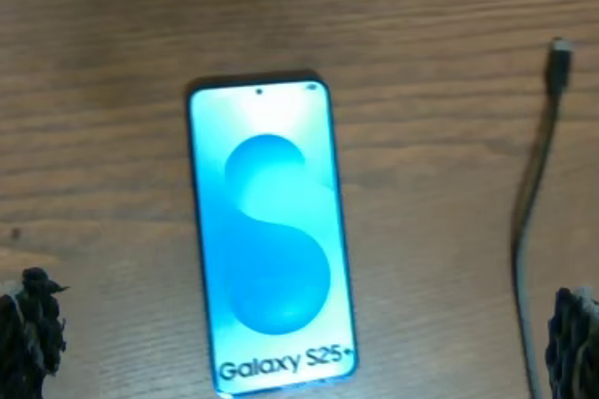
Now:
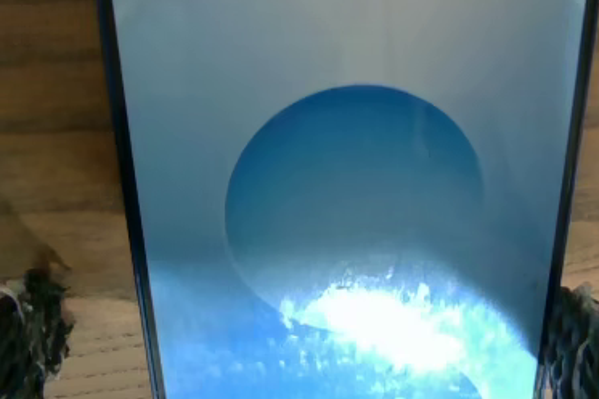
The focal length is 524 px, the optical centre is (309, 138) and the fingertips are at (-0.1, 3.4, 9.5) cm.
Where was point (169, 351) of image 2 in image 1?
[207, 229]
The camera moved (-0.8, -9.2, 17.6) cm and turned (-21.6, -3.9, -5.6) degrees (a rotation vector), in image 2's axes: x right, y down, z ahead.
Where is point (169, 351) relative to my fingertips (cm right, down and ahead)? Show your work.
Match in image 1: (207, 229)
Lens distortion: small
Corrected for the turn = (207, 229) rotated by (21.6, 3.9, 5.6) degrees = (245, 21)
Shift in y = 21 − 351 = -330 px
Pixels from centre = 21 − 138 = -117 px
Depth = (focal length × move down − pixels from centre × move ahead) / shift = (524 × (-9.2) − (-117) × 17.6) / (-330) = (-4820.8 − (-2059.2)) / (-330) = -2761.6 / (-330) = 8.4 cm
Right of the camera = (x − centre x) × depth / focal length = (169 − 309) × 8.4 / 524 = -2.2 cm
Down from the camera = (y − centre y) × depth / focal length = (351 − 138) × 8.4 / 524 = 3.4 cm
From the fingertips = (right, down, depth) − fingertips = (-2.2, 3.4, 8.4) − (-0.1, 3.4, 9.5) = (-2.1, 0.0, -1.1) cm
Between the fingers? maybe
